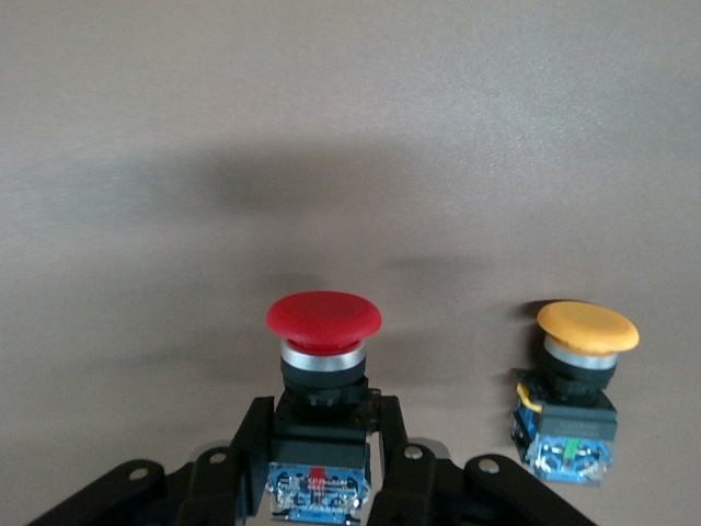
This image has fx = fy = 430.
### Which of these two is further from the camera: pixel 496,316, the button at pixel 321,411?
Pixel 496,316.

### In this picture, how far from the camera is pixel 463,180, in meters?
0.187 m.

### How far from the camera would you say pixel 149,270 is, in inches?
8.1 in.

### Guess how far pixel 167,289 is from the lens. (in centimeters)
20.8 cm.

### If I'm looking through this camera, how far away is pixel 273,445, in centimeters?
14.5 cm.

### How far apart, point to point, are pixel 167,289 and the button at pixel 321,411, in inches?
4.3 in.

